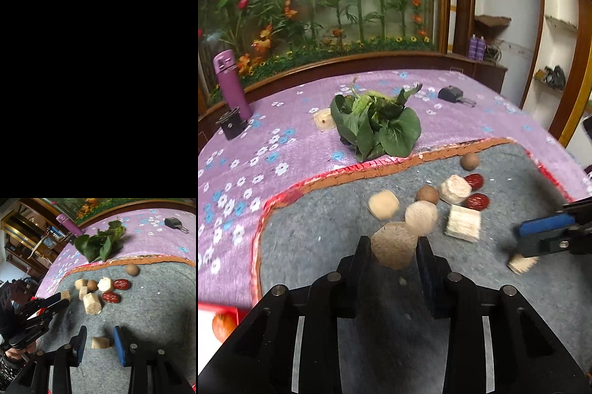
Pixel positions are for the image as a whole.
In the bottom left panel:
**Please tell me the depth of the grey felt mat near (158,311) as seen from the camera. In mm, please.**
Roughly 108 millimeters.

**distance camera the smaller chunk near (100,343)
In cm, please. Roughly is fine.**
Roughly 12 centimeters.

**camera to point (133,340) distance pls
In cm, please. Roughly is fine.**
Roughly 11 centimeters.

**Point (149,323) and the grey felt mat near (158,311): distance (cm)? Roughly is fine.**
Roughly 2 centimeters.

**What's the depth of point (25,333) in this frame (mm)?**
Roughly 106 millimeters.

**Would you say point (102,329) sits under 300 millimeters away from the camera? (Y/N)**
Y.

